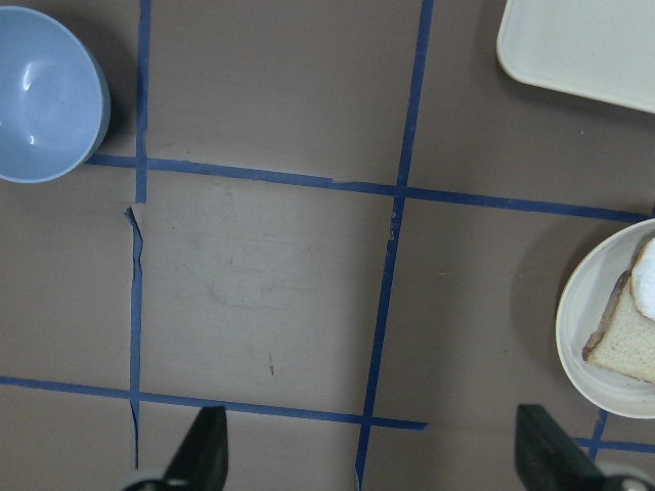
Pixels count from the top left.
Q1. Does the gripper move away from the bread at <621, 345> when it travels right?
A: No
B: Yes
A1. A

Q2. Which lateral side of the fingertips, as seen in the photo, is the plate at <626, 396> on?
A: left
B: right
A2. B

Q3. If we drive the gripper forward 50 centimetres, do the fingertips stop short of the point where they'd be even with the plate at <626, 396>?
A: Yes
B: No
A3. B

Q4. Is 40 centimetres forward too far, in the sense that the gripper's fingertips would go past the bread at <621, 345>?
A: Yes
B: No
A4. A

